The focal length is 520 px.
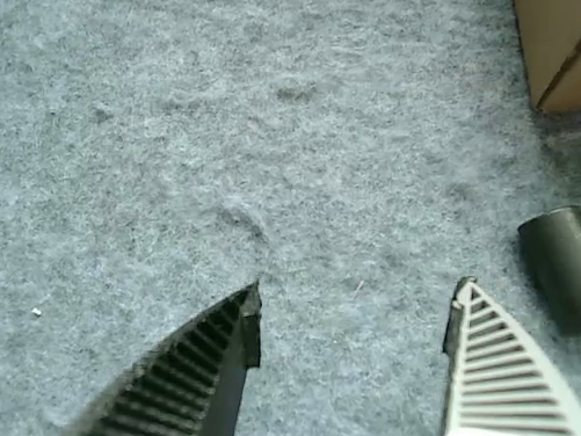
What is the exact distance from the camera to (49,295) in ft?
0.578

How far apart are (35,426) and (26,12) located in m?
0.157

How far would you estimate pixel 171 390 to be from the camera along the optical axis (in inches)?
3.69

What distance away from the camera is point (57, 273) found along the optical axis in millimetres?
178

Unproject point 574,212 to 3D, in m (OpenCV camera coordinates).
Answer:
(0.080, -0.001, 0.147)

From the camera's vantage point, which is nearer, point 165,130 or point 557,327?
point 557,327

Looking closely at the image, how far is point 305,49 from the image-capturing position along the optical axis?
0.189 meters

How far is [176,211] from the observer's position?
178 millimetres

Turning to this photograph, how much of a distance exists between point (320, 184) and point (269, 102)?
36mm

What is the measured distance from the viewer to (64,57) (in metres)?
0.203

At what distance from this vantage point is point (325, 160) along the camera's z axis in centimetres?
17.6

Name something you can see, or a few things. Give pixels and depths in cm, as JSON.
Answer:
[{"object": "loose sleeve", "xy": [572, 269], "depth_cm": 14.4}, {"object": "box", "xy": [574, 28], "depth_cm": 13.4}]

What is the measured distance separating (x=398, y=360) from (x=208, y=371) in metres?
0.073

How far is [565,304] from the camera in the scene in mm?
145

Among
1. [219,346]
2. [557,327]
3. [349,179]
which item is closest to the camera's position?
[219,346]

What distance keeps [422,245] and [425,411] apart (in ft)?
0.160

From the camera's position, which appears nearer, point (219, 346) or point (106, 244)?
point (219, 346)

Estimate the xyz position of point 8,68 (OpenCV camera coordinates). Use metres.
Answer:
(-0.110, -0.058, 0.205)
